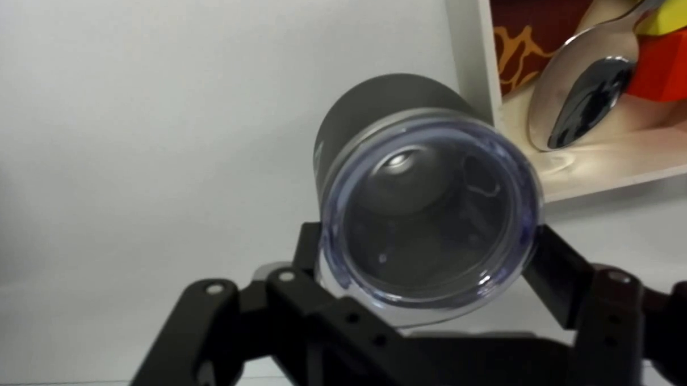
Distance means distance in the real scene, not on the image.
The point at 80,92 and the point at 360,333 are 25 cm apart.
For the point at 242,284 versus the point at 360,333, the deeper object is the point at 242,284.
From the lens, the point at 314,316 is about 9 cm away.
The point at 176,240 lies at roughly 29 cm from the camera.
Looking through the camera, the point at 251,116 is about 26 cm away.
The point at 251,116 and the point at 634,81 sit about 21 cm from each other.
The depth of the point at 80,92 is 25 cm.
